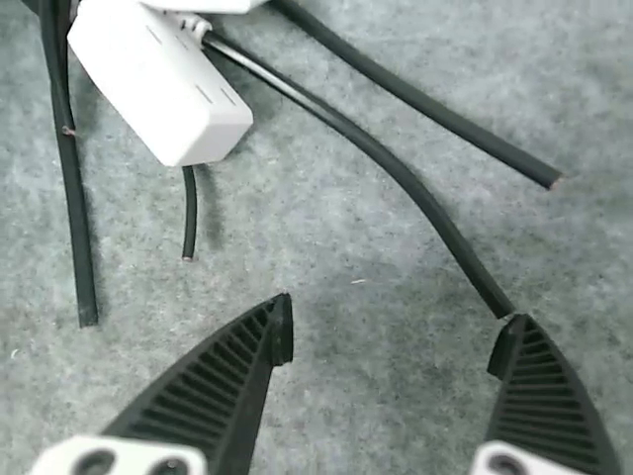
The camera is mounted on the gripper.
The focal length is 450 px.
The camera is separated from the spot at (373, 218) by 144 millimeters.
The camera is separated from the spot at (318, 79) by 151 millimeters.
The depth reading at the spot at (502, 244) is 137 millimeters.
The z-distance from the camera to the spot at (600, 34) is 138 millimeters.
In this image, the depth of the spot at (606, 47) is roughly 138 millimeters.
